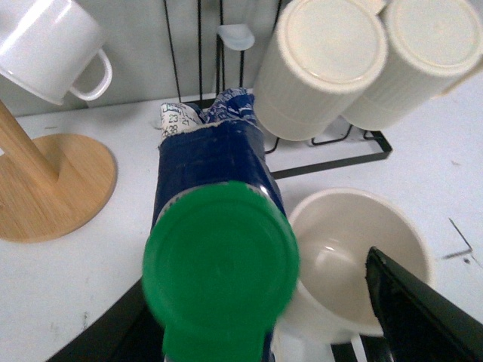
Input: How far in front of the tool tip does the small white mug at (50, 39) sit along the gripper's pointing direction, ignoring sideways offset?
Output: 13.7 centimetres
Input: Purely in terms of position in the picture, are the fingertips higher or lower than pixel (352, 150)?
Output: lower
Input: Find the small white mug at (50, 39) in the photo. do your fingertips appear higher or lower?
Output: lower
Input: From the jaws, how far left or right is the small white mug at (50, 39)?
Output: 13.1 centimetres left
